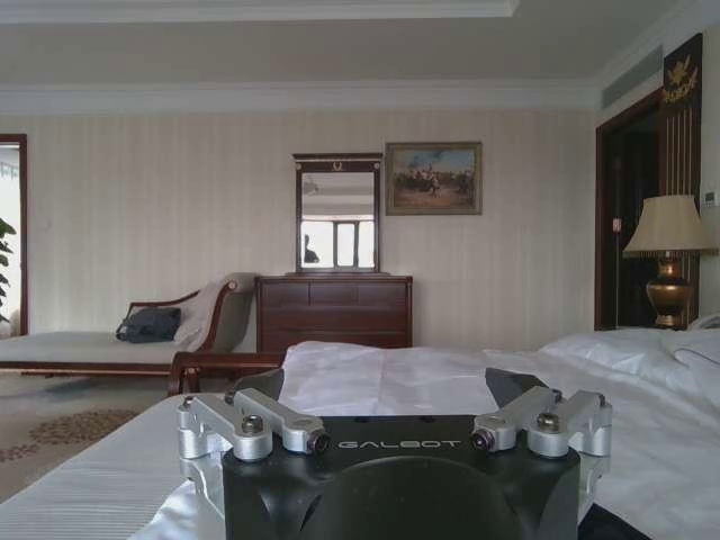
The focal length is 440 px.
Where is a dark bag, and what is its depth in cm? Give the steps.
Location: (151, 325)
Opposite edges: (120, 325), (179, 325)
Apparent size = 179 - 120 = 59 px
Physical size: about 43.7 cm
Depth = focal length * physical size / apparent size = 440 * 43.7 / 59 = 325.9 cm
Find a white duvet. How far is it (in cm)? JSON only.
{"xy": [660, 486], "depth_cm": 63.6}
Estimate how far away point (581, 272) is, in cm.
369.2
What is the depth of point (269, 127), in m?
3.73
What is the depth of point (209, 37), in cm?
296.4
